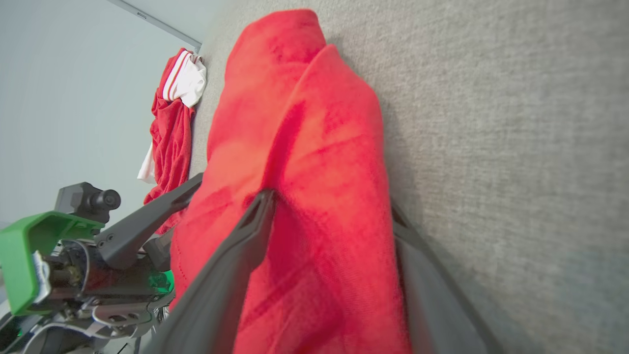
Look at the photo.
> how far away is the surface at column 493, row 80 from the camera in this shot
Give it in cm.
7.1 centimetres.
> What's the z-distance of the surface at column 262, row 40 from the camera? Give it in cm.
11.4 centimetres.
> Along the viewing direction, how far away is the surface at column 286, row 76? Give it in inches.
4.1 inches.
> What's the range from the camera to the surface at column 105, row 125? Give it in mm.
939 millimetres.
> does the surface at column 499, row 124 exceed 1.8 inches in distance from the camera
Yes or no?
Yes.
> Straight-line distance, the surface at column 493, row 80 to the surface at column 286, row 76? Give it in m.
0.075 metres.
